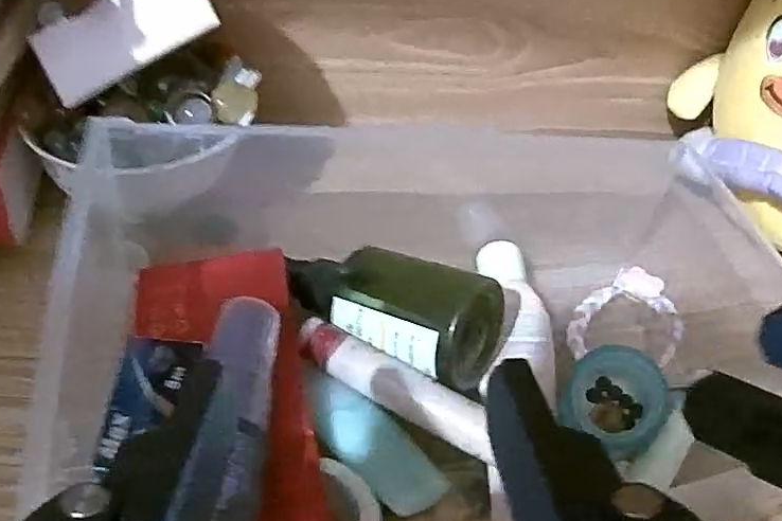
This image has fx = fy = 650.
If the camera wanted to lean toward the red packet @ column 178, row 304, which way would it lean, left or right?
Left
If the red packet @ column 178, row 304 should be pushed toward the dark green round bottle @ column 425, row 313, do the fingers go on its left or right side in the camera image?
Left
